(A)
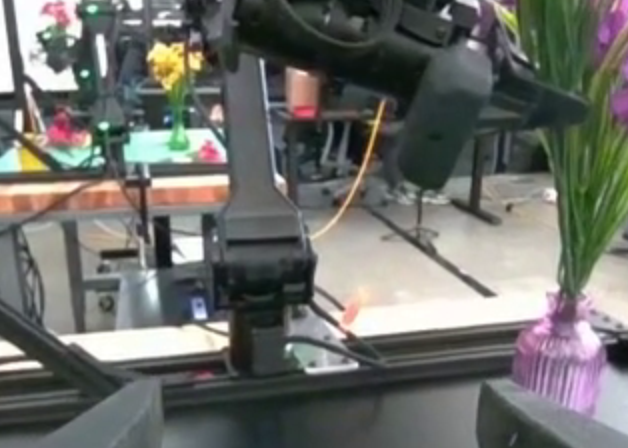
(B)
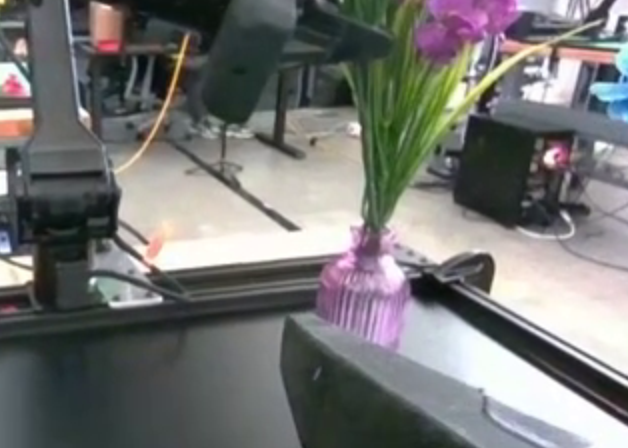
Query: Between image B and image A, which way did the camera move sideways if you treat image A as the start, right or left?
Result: right
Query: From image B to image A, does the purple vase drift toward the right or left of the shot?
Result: right
